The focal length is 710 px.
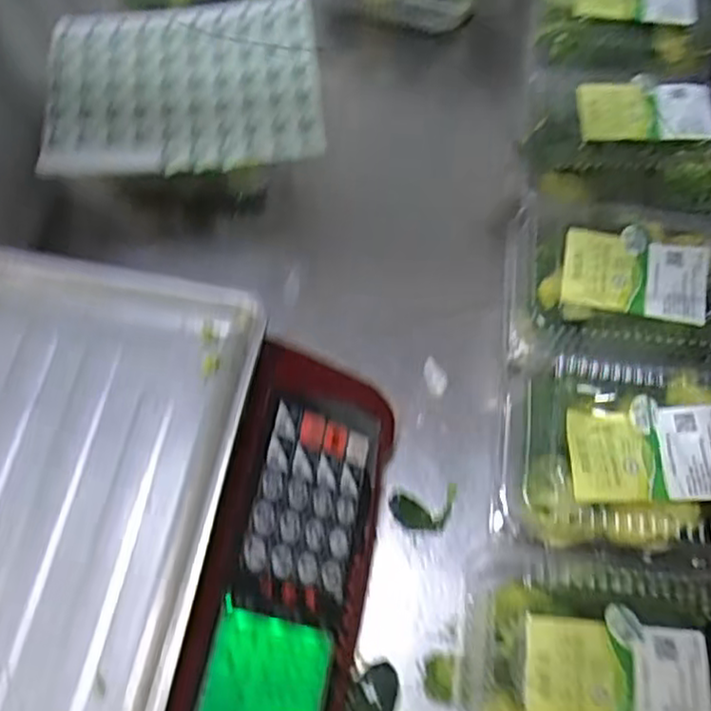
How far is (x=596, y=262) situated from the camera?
508 millimetres

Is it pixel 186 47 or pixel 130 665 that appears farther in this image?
pixel 186 47

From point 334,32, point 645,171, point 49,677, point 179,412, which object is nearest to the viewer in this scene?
point 49,677

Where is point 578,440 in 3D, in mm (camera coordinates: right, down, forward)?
(144, 55, 453)

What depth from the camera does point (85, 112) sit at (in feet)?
1.749

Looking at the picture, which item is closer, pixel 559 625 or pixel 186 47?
pixel 559 625

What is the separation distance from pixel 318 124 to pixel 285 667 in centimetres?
38.4

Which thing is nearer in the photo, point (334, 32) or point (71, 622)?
point (71, 622)

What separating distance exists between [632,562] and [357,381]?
22.2 centimetres

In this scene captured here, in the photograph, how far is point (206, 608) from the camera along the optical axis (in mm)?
407

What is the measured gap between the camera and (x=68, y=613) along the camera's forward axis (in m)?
0.386

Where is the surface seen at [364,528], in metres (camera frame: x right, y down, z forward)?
(0.006, 0.121, 0.490)

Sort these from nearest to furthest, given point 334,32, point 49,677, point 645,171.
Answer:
1. point 49,677
2. point 645,171
3. point 334,32

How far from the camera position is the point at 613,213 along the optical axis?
1.746 feet

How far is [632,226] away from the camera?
52.0 cm

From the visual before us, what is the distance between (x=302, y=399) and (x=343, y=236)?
0.450 m

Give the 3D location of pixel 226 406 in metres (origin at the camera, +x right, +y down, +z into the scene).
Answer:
(-0.080, 0.032, 0.442)

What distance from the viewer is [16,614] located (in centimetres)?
38.3

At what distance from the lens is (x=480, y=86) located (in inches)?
29.27

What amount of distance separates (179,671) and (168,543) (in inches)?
2.75

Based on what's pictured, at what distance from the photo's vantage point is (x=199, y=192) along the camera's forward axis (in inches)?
24.10

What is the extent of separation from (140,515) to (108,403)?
7.5cm

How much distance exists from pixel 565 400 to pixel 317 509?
0.184m
